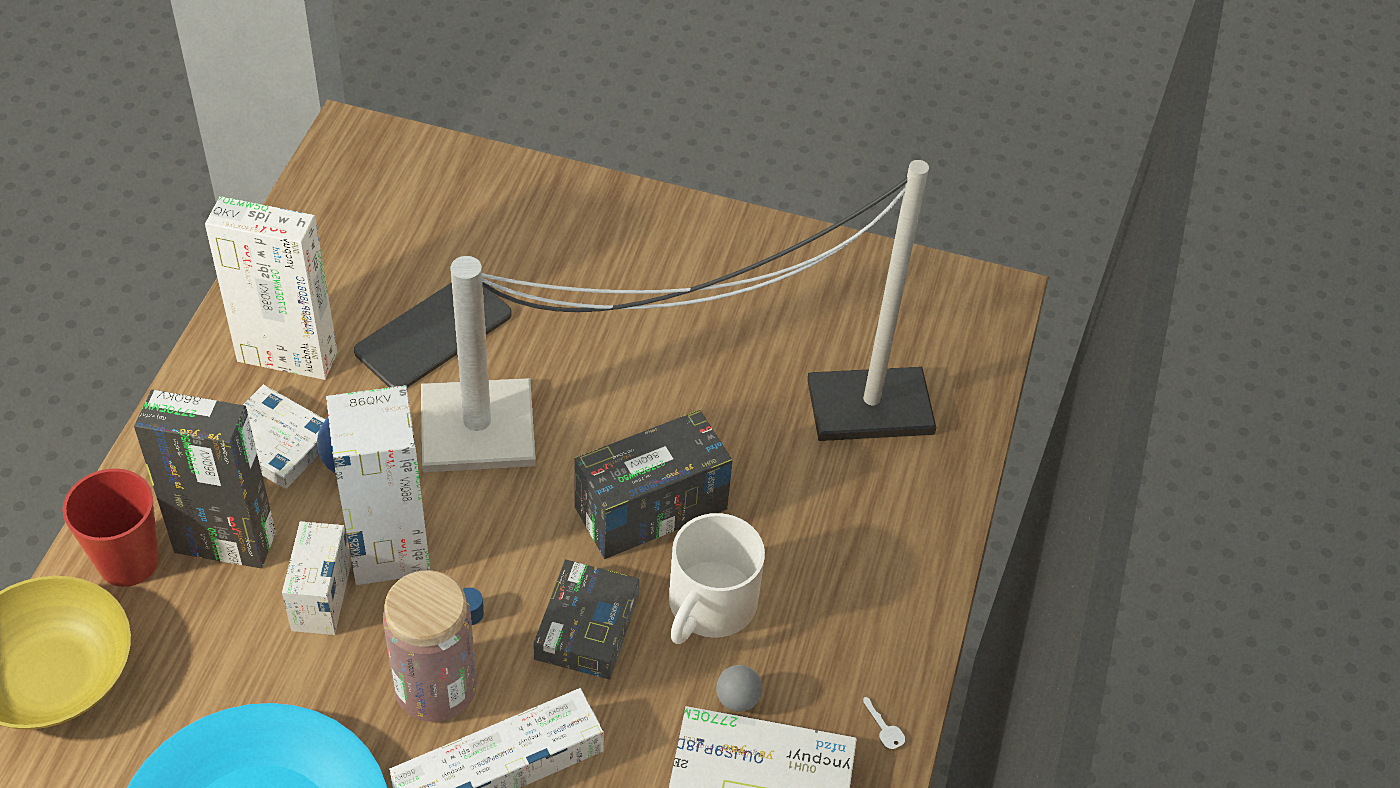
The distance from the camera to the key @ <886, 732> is 1.6 m.
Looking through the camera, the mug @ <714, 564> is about 1.7 m away.
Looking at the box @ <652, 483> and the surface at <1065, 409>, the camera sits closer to the box @ <652, 483>.
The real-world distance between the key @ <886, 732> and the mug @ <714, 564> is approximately 0.2 m.
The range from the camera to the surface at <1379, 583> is 2.7 m.
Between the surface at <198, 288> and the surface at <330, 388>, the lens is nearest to the surface at <330, 388>.
